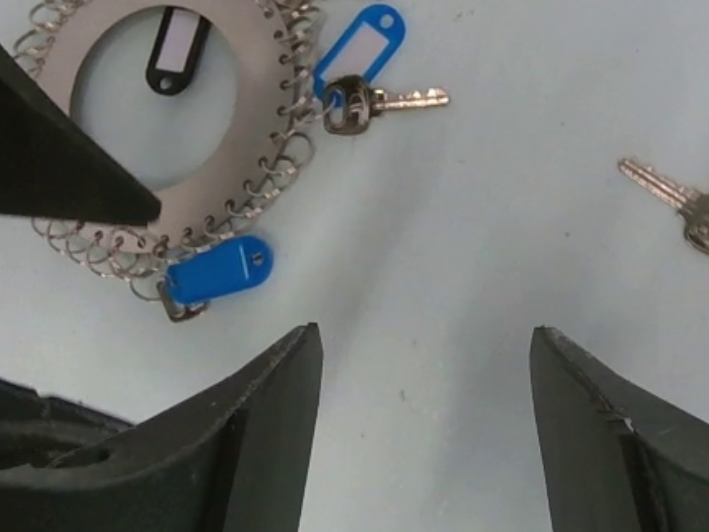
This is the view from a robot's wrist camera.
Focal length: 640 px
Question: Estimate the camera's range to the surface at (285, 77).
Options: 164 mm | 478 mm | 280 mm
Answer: 280 mm

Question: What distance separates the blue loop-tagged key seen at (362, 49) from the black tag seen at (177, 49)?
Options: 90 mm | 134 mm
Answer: 90 mm

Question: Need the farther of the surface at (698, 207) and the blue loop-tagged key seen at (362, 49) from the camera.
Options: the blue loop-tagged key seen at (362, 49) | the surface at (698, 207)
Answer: the blue loop-tagged key seen at (362, 49)

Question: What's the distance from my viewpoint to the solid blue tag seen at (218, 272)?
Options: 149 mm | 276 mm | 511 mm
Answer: 276 mm

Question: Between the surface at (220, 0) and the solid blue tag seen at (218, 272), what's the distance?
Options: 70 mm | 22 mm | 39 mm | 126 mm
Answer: 126 mm

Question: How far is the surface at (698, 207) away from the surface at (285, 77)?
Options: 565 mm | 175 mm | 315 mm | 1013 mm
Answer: 175 mm

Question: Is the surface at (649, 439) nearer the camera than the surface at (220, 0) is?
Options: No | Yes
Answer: Yes

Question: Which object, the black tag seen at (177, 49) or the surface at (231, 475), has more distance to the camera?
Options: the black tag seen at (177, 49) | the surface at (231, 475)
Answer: the black tag seen at (177, 49)

